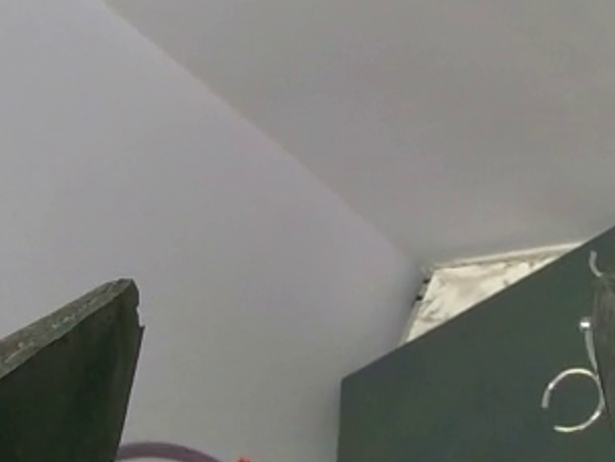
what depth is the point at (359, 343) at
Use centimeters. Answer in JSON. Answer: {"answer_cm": 114.8}
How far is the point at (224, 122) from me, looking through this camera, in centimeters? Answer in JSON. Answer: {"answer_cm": 106.1}
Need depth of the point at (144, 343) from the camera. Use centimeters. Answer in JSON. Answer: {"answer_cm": 96.2}
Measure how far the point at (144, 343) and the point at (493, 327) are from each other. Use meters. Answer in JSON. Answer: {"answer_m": 0.413}
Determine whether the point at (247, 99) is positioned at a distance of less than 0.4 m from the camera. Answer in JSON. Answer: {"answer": false}
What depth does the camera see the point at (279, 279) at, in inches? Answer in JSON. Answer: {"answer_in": 42.6}
